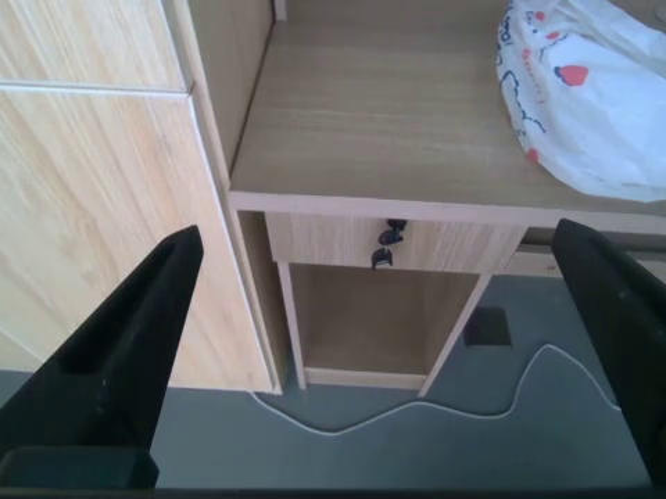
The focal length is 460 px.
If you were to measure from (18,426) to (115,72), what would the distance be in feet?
1.184

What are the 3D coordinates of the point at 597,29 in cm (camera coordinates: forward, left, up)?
(58.5, -33.6, 28.0)

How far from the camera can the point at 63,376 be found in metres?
0.080

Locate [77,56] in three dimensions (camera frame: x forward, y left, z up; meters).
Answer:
(0.357, 0.200, 0.151)

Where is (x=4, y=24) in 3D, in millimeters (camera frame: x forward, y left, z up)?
(340, 244, 168)

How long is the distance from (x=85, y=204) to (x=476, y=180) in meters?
0.423

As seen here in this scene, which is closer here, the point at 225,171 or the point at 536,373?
the point at 225,171

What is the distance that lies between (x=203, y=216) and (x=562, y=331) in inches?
39.66

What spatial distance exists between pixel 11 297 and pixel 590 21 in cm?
90.5

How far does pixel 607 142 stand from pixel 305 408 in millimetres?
837

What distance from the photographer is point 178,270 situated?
0.374 ft

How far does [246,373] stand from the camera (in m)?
0.884

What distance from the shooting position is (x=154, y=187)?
471 mm

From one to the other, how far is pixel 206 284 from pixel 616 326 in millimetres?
572

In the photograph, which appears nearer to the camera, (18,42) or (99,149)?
(18,42)

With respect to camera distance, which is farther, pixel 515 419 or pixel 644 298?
pixel 515 419

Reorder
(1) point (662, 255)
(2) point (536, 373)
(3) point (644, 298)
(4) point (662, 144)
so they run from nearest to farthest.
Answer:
1. (3) point (644, 298)
2. (4) point (662, 144)
3. (1) point (662, 255)
4. (2) point (536, 373)

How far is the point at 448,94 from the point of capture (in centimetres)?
55.9

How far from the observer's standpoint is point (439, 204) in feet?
1.508

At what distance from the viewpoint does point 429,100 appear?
1.814 ft

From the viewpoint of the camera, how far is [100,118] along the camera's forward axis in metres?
0.403

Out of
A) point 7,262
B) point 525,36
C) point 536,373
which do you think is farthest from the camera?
point 536,373

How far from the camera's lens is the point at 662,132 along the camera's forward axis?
0.409m
